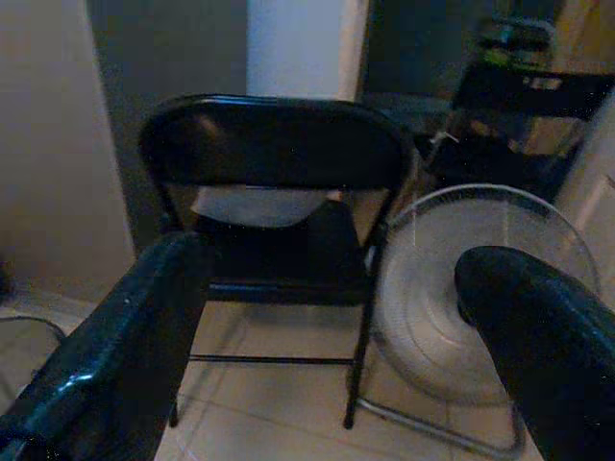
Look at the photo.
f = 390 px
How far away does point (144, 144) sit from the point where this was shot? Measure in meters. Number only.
0.561
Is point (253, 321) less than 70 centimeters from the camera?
No.
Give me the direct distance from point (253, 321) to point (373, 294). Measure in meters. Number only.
0.416
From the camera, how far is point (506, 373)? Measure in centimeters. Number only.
8.3
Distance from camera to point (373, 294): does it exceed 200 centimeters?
No.
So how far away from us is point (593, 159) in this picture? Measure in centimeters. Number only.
111.4
